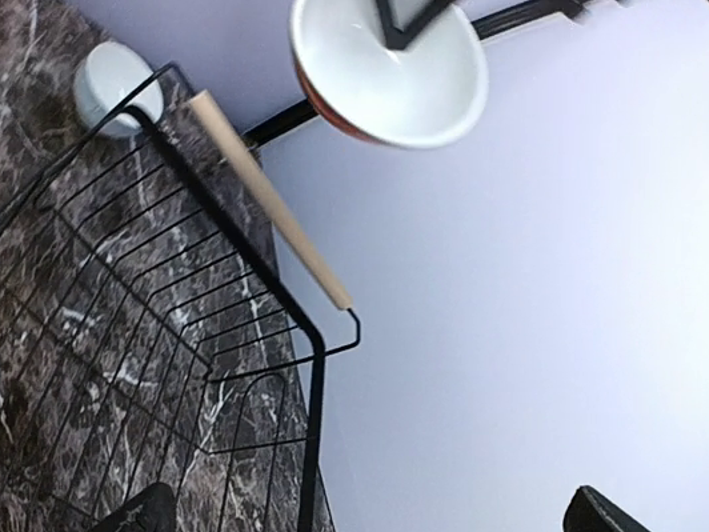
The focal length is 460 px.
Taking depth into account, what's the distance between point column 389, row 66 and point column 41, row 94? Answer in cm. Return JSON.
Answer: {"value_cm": 38.7}
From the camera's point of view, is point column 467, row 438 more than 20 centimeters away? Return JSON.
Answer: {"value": true}
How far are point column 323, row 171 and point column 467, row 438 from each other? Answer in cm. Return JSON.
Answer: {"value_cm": 51.5}
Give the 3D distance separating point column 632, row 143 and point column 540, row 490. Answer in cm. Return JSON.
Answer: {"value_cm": 53.0}
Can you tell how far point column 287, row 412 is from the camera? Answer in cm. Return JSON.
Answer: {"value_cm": 62.5}
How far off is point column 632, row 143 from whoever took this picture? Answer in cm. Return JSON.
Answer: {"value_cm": 59.6}
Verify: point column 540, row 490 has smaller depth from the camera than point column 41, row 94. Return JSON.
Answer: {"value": false}
